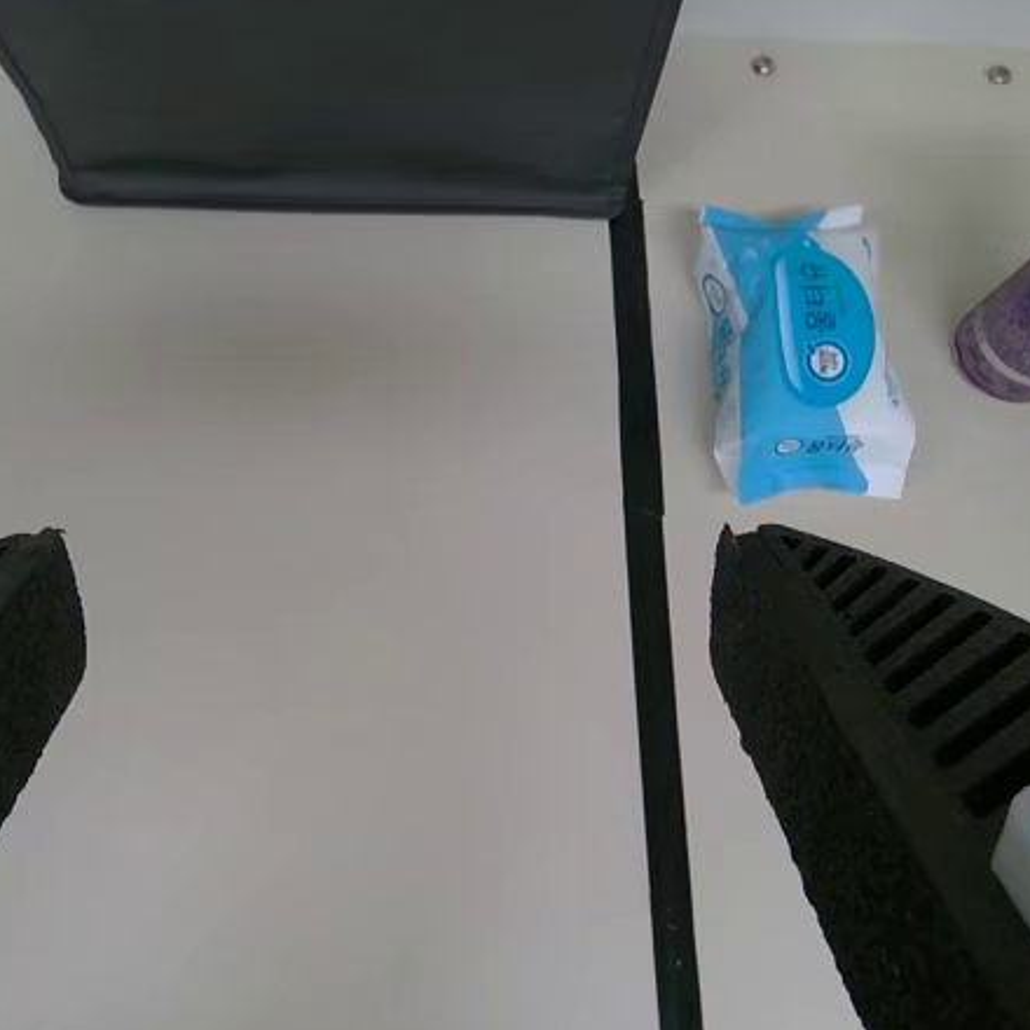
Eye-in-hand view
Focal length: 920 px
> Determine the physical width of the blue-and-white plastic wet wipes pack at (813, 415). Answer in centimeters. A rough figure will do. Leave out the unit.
8
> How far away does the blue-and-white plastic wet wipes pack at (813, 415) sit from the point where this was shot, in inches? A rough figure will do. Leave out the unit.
16
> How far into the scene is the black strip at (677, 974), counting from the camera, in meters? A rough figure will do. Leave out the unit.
0.38
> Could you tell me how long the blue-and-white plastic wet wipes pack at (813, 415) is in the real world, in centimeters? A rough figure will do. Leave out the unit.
13
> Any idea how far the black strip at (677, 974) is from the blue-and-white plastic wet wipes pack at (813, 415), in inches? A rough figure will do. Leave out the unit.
10
